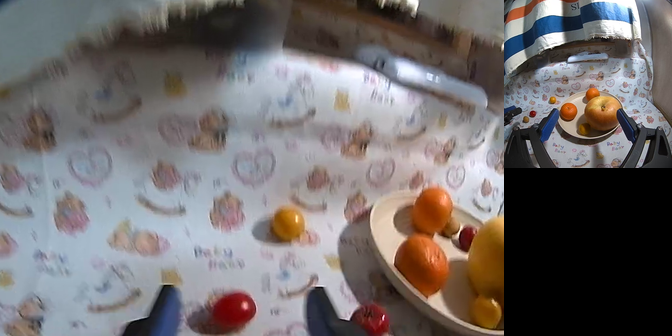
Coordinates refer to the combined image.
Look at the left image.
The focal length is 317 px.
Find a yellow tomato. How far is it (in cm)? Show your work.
Position in the image: (288, 224)
Edge pixels: (288, 204), (288, 243)
Size in the image = 243 − 204 = 39 px
True size ≈ 3.2 cm
Depth = focal length × true size / size in the image = 317 × 3.2 / 39 = 26.0 cm
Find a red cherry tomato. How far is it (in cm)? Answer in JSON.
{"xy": [235, 308], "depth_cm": 18.3}
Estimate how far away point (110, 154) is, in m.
0.22
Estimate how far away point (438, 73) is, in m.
0.24
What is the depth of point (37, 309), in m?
0.17
